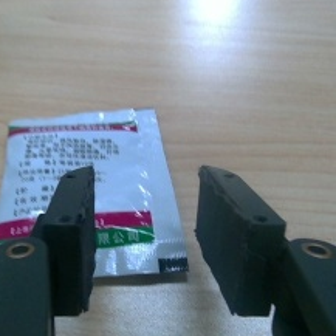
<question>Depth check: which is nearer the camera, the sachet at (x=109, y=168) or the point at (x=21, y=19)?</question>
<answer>the sachet at (x=109, y=168)</answer>
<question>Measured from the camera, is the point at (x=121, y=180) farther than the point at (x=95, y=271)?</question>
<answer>yes</answer>
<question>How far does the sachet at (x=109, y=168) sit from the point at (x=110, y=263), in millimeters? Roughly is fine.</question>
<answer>~41 mm</answer>
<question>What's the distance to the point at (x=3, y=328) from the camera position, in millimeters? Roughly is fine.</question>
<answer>~46 mm</answer>
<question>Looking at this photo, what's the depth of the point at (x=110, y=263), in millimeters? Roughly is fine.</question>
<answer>~116 mm</answer>
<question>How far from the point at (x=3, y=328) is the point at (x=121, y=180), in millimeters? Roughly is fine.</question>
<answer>~92 mm</answer>
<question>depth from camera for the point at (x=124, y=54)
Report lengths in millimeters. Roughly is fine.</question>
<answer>~198 mm</answer>
